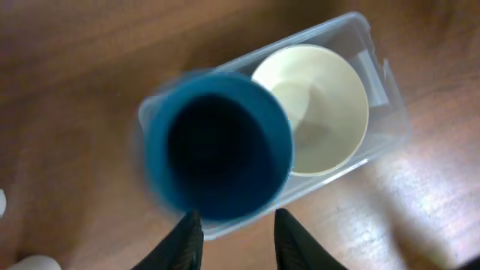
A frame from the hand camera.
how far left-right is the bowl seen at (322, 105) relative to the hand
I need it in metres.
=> 0.127 to the right
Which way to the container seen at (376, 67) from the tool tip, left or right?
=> right
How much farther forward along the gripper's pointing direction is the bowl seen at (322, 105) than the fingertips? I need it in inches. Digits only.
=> 11.3
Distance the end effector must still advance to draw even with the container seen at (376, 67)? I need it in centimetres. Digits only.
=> 27.0
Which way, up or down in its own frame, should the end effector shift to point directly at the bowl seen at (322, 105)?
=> down
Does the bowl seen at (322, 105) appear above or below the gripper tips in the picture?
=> above
